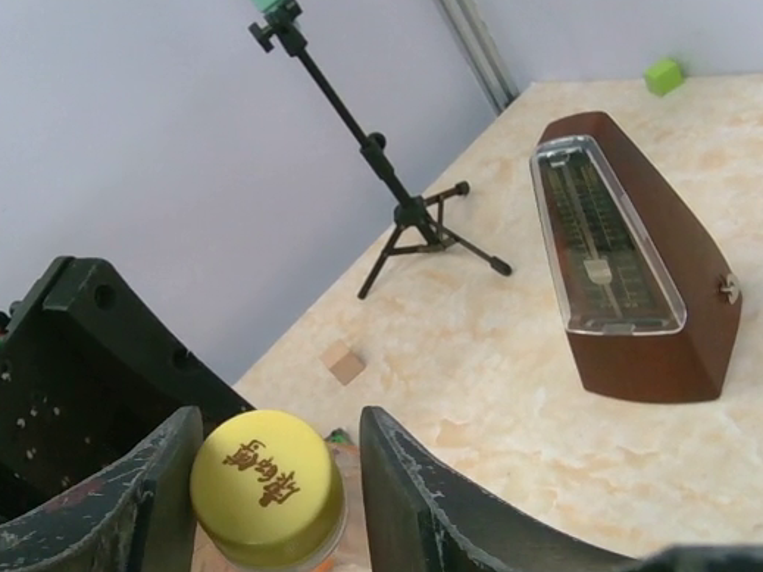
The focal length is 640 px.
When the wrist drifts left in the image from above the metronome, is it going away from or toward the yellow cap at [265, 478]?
Toward
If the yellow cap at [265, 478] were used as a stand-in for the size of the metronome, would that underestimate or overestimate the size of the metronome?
Underestimate
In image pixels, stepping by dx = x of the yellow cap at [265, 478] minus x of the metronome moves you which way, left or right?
Left
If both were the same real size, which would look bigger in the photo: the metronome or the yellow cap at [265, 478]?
The yellow cap
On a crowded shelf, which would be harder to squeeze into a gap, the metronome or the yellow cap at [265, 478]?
The metronome
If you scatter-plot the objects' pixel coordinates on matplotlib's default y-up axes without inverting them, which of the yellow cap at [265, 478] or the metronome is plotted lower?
The metronome
